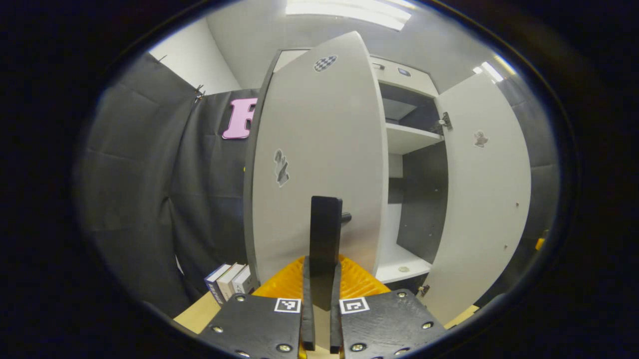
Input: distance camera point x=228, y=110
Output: 56.1 cm
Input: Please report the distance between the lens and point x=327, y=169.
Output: 15.7 cm
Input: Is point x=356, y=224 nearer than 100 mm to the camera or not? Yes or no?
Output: No
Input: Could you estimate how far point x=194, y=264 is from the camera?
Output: 53.9 cm
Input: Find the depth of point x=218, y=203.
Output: 57.3 cm
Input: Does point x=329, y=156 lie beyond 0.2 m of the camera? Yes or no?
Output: No
